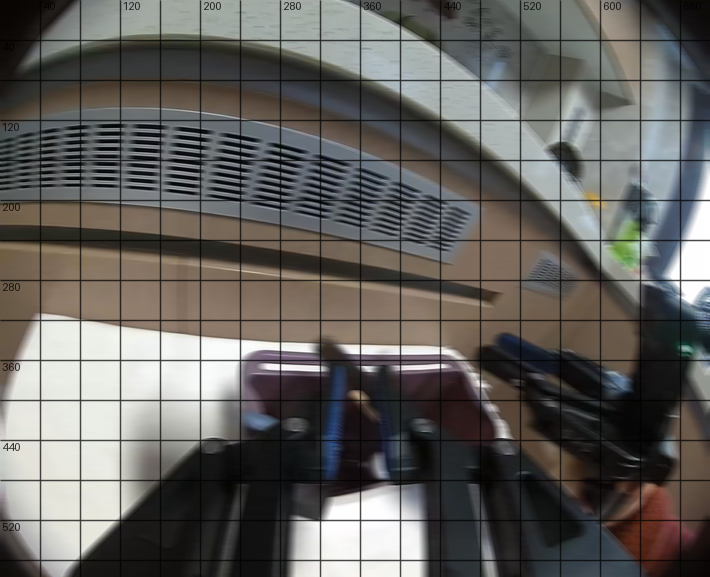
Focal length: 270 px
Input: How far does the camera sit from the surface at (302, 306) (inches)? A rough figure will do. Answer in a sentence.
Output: Seen from the camera, the surface at (302, 306) lies at a depth of 11 in.
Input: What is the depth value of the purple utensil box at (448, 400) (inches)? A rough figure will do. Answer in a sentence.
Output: The distance between the lens and the purple utensil box at (448, 400) is 9 in.
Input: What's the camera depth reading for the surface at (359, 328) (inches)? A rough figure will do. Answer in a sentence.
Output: The camera is separated from the surface at (359, 328) by 13 in.
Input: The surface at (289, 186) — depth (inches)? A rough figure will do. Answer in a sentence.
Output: The camera is separated from the surface at (289, 186) by 8 in.
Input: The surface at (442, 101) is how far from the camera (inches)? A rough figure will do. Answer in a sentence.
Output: The estimated depth of the surface at (442, 101) from the camera is 6 in.
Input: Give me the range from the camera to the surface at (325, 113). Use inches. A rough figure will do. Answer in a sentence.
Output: The surface at (325, 113) lies at roughly 7 in from the camera.
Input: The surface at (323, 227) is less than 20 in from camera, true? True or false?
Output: true
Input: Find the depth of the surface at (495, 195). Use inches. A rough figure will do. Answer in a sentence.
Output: The z-distance from the camera to the surface at (495, 195) is 11 in.
